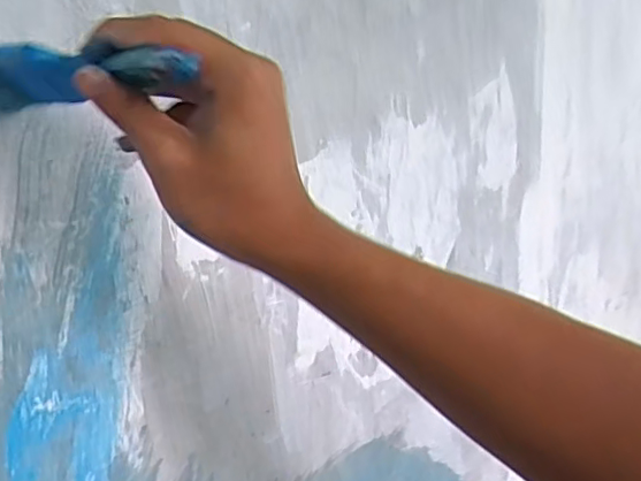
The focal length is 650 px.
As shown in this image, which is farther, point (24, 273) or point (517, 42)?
point (517, 42)

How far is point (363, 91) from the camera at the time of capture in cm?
58.8

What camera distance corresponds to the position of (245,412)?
547mm

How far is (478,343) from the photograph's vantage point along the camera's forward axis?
0.979ft

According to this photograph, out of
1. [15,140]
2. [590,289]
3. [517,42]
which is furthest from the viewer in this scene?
[590,289]

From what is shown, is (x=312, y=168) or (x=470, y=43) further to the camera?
(x=470, y=43)

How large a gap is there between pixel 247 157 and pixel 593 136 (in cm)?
66.3

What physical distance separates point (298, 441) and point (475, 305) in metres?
0.334

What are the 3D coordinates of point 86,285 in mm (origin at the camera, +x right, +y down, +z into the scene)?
(-162, 31, 443)

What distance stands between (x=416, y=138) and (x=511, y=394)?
38.6cm

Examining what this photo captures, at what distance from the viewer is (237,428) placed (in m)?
0.544

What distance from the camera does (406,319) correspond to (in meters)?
0.309

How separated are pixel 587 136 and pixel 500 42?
0.214 m

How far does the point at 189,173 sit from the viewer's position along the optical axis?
0.993 ft

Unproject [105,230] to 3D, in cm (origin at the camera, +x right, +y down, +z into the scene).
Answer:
(-15.0, -0.7, 44.7)

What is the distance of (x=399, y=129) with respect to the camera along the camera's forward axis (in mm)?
622

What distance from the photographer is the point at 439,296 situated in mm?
307

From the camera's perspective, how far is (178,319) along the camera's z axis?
1.617ft

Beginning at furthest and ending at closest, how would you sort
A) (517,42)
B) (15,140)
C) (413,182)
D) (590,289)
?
(590,289), (517,42), (413,182), (15,140)

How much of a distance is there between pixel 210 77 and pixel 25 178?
0.183m

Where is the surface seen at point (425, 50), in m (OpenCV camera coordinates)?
(0.101, -0.184, 0.632)

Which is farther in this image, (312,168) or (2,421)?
(312,168)

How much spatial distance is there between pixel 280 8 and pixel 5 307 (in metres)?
0.303
